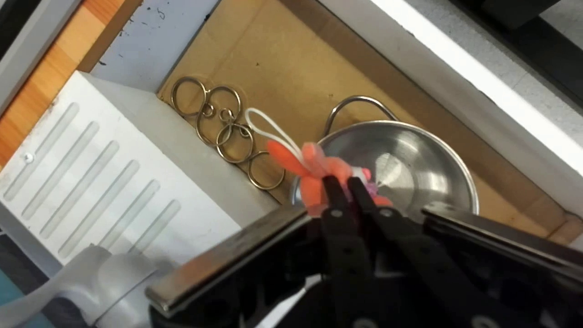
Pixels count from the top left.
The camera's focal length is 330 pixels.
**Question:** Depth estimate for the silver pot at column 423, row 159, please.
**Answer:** 22.8 centimetres or so.

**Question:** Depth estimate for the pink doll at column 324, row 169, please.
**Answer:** 16.3 centimetres or so.

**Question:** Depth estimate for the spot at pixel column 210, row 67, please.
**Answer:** 29.1 centimetres or so.

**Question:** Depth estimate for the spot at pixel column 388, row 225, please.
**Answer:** 11.5 centimetres or so.

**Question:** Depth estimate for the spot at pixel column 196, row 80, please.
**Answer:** 29.2 centimetres or so.

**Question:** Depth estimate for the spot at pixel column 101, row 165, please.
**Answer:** 21.9 centimetres or so.

